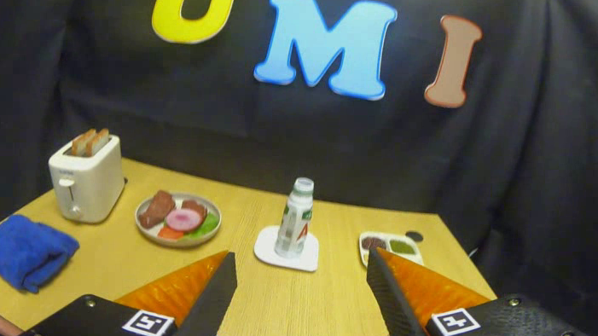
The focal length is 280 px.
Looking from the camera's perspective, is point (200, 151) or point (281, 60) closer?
point (281, 60)

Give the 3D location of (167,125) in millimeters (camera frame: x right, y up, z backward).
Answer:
(-390, 137, -756)

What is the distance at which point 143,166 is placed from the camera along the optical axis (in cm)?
89.3

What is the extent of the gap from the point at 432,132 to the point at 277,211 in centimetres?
51.5

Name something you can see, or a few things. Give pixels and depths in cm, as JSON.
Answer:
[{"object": "wooden desk", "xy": [308, 323], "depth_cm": 43.1}, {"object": "white bottle", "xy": [296, 217], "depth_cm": 53.2}]

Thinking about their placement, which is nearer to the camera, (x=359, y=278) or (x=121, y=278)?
(x=121, y=278)

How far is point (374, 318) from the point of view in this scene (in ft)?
1.49

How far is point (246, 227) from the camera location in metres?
0.70

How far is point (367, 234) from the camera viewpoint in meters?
0.74

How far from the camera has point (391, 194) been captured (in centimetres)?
83.4

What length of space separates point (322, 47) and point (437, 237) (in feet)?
2.34

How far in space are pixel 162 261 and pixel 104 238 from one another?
0.16m

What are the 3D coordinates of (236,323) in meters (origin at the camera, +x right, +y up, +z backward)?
(-0.107, -0.309, -0.403)

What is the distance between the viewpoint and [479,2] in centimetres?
52.4

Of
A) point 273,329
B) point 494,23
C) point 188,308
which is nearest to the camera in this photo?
point 188,308

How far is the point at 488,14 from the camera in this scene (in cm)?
53.7

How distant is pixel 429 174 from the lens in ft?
2.61

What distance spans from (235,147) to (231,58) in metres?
0.28
